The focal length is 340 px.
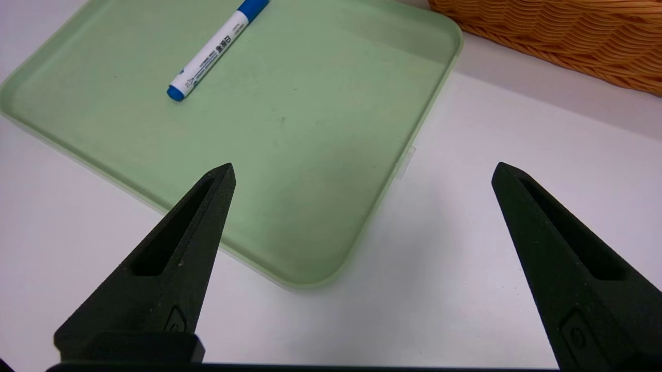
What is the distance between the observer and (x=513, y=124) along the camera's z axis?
265 mm

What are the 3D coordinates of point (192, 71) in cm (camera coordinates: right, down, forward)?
(-12.7, -10.5, 30.0)

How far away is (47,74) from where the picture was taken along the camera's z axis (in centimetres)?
33.8

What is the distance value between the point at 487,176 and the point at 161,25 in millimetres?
351

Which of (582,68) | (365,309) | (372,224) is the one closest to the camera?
(365,309)

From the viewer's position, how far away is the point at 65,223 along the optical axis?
0.893 ft

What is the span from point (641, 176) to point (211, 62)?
36.0 centimetres

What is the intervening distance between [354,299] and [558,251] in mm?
162

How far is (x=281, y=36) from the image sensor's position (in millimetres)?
324

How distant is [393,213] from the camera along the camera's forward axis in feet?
0.811

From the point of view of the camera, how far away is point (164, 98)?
0.310 metres

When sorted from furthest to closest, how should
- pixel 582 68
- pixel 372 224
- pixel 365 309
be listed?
pixel 582 68
pixel 372 224
pixel 365 309

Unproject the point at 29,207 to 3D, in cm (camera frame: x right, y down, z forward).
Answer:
(-25.8, 1.6, 28.2)

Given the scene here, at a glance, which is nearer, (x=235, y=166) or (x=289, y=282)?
(x=289, y=282)

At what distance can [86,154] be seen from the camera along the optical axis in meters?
0.295

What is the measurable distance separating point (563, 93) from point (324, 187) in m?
0.210

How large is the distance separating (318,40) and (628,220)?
285 mm

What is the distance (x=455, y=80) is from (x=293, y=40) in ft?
0.509

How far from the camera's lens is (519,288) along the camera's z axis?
21.8 cm

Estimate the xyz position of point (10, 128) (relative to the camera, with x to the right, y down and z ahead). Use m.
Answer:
(-0.309, -0.058, 0.318)

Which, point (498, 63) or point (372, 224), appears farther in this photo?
point (498, 63)

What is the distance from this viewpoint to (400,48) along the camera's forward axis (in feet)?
0.997
